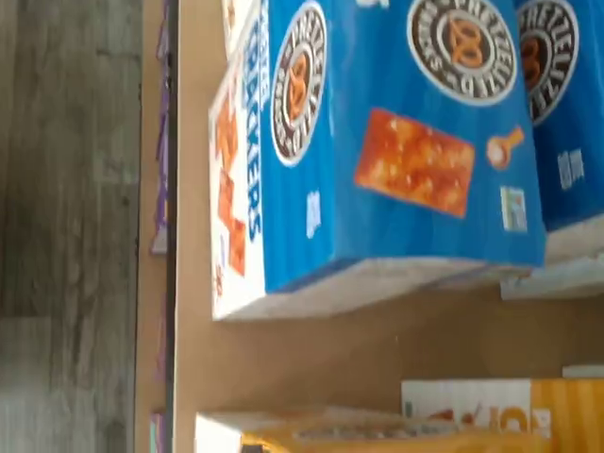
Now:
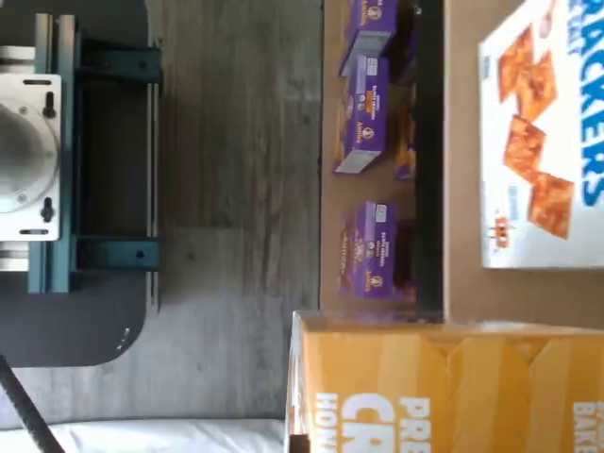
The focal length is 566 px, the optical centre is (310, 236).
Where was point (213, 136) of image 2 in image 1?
[19, 218]
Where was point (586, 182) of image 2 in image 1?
[250, 220]
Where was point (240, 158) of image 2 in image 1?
[49, 240]
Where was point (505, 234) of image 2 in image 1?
[220, 283]
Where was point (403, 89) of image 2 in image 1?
hidden
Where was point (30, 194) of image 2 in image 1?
out of view
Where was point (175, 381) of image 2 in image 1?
out of view
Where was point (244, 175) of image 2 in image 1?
[54, 258]
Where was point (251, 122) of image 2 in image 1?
[64, 203]
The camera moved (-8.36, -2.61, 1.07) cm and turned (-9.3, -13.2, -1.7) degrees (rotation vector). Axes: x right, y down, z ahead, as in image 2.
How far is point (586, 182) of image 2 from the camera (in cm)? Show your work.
Same point in image 1: (250, 220)
Lens distortion: small
With the camera's turn undone = (250, 220) rotated by (9.3, 13.2, 1.7) degrees = (383, 126)
Shift in x = 383 - 586 = -203 px
Pixels from centre = 383 - 310 = 73 px
Depth = (focal length * move right - pixels from centre * move ahead) / shift = (566 * (-8.36) - 73 * 1.07) / (-203) = (-4731.76 - 78.11) / (-203) = -4809.87 / (-203) = 23.7 cm
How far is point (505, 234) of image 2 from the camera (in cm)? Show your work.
Same point in image 1: (220, 283)
Lens distortion: small
With the camera's turn undone = (220, 283) rotated by (9.3, 13.2, 1.7) degrees = (352, 190)
Shift in x = 352 - 505 = -153 px
Pixels from centre = 352 - 310 = 42 px
Depth = (focal length * move right - pixels from centre * move ahead) / shift = (566 * (-8.36) - 42 * 1.07) / (-153) = (-4731.76 - 44.94) / (-153) = -4776.7 / (-153) = 31.2 cm
